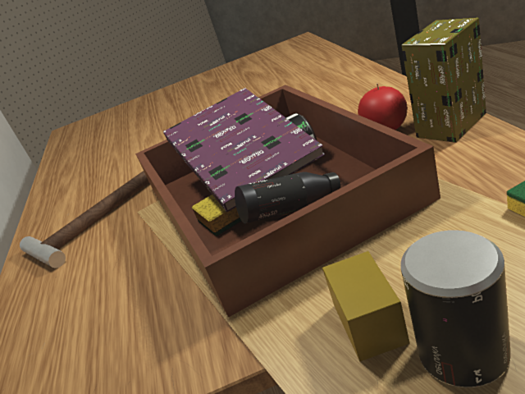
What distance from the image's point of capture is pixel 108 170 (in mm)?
1041

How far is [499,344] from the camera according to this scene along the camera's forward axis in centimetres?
38.2

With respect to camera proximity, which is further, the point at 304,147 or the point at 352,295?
the point at 304,147

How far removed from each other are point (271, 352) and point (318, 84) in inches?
28.50

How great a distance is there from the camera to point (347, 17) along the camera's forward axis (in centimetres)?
371.5

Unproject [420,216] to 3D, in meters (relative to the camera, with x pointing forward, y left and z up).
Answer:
(0.604, -0.192, -0.023)

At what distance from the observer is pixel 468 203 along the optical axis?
598 mm

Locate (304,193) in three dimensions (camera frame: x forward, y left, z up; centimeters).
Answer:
(62.0, -5.3, 0.5)

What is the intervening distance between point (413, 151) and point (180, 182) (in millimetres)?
434

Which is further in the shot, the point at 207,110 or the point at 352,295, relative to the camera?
the point at 207,110

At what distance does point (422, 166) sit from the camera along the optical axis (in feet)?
1.94

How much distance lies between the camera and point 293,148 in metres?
0.68

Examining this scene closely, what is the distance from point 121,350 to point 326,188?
0.31m

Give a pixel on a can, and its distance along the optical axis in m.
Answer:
[458, 307], 0.354 m

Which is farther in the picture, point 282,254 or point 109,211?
point 109,211

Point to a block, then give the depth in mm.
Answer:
(367,306), 436 mm

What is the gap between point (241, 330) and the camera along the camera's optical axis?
1.754 ft

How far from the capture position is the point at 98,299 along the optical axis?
666 millimetres

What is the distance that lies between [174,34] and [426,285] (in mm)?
3820
